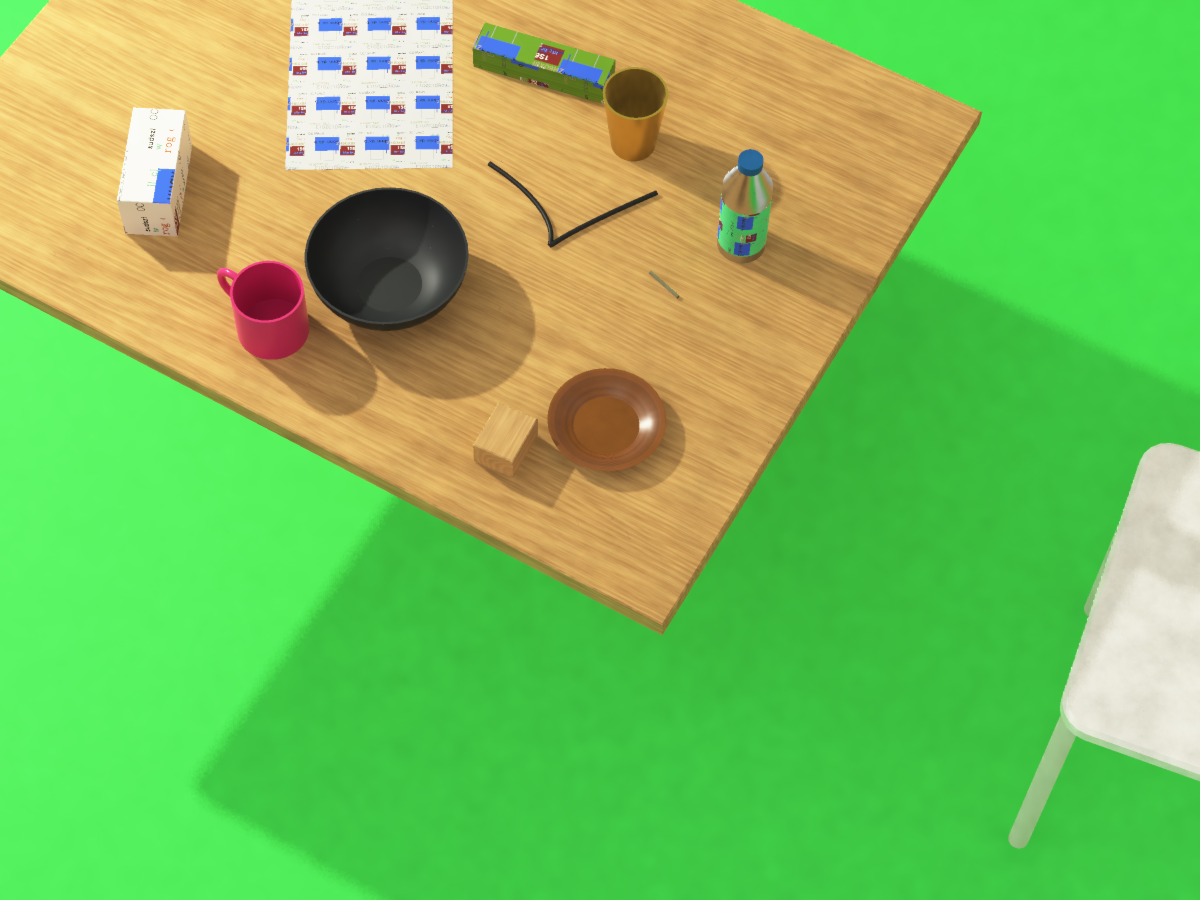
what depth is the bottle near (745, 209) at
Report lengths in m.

3.10

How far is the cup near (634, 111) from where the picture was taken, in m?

3.27

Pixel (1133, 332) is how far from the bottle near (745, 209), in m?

1.13

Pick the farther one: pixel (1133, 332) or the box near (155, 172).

pixel (1133, 332)

